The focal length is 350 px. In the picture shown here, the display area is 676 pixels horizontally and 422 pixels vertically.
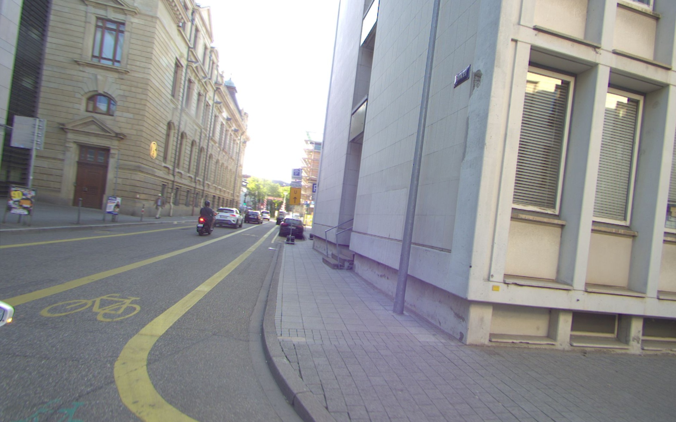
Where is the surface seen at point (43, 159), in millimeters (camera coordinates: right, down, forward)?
(-18770, -3717, 22054)

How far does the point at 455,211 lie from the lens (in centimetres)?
494

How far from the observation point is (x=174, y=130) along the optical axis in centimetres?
2946

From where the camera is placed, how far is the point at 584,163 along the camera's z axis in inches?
189

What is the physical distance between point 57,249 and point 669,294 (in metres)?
12.4

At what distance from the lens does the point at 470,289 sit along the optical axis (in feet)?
14.4

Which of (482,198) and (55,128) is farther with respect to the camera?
(55,128)

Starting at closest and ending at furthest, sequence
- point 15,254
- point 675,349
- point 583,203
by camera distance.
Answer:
point 583,203
point 675,349
point 15,254

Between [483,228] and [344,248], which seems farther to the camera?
[344,248]

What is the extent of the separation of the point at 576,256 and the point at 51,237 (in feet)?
43.8

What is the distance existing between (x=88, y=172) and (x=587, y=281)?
27.5 m

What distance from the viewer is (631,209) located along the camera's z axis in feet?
17.4

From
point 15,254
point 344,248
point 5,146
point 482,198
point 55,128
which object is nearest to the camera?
point 482,198

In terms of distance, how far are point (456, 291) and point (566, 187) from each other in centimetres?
222

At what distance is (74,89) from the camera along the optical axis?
73.5 feet

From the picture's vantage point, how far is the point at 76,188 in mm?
22959

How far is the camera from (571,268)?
15.8 feet

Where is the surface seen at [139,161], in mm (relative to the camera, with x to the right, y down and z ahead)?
(-13471, -3784, 23350)

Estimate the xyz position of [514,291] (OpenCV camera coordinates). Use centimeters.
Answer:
(227, 89, 451)

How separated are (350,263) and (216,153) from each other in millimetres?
40328

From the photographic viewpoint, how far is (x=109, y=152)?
23.1 m

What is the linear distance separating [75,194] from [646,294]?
28417 mm

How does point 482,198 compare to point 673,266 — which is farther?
point 673,266
